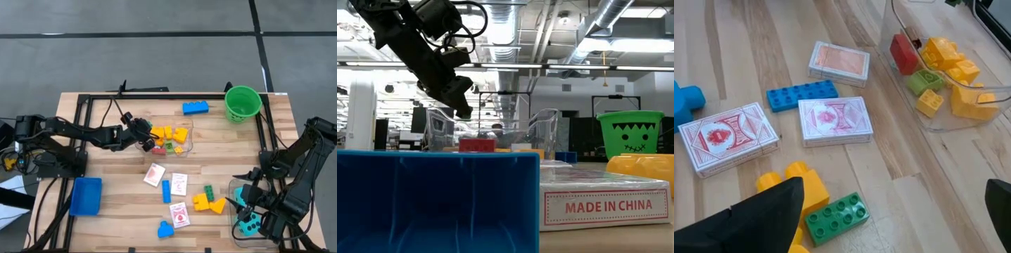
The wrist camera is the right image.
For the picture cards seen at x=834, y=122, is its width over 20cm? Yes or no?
no
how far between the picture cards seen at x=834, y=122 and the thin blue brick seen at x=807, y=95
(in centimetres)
approximately 6.4cm
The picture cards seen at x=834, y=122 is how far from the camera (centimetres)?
approximately 34.4cm
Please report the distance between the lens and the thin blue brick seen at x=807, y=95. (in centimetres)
approximately 36.9cm
